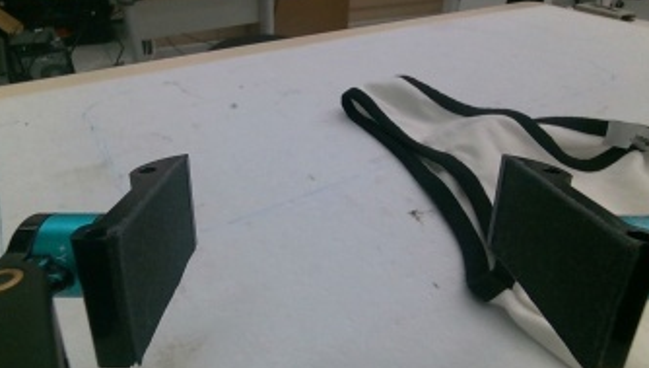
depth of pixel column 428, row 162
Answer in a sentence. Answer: The camera is 9.6 inches from pixel column 428, row 162.
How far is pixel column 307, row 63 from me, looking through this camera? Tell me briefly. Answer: 14.7 inches from the camera.
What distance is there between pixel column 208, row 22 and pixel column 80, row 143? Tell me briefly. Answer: Roughly 61.5 inches.
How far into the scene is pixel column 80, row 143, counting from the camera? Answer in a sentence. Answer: I'd say 9.6 inches.
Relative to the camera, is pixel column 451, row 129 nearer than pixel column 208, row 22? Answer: yep
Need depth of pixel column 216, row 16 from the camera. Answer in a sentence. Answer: That's 64.8 inches.
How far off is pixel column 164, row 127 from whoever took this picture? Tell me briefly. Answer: Roughly 10.4 inches from the viewpoint.
